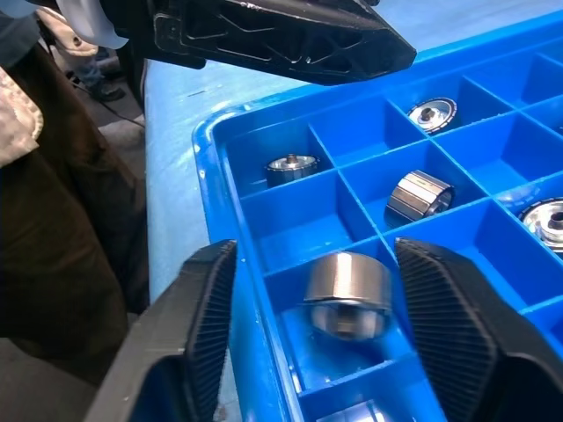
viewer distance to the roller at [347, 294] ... 5 inches
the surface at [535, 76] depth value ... 10 inches
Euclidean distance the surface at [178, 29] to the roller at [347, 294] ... 4 inches
